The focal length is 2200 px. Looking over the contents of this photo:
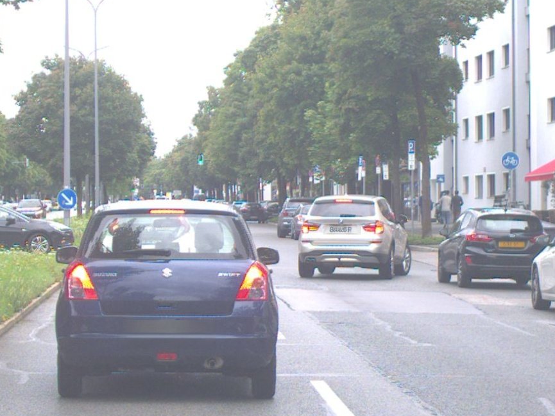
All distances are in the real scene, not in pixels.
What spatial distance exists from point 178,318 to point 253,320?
56 cm

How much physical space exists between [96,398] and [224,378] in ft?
3.17

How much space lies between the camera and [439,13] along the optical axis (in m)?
70.1

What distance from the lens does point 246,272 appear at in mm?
15972

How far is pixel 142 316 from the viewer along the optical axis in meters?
15.8

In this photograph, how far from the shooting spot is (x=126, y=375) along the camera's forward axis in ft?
54.0

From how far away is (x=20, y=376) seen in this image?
1874 centimetres

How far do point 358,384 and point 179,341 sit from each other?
10.1ft

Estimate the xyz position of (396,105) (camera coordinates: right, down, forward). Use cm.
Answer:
(412, -353, 7660)

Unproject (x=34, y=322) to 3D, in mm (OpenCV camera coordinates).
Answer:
(-2894, 1358, 26079)

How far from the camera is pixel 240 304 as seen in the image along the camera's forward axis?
15.9 metres

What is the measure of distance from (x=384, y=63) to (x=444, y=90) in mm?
8725

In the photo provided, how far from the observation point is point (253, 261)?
630 inches

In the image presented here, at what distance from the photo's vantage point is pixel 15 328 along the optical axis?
23.6m

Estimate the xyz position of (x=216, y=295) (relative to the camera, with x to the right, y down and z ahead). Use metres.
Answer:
(-0.44, 0.63, 15.90)

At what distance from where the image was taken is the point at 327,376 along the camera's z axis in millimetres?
19229

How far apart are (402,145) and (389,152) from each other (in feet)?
1.71
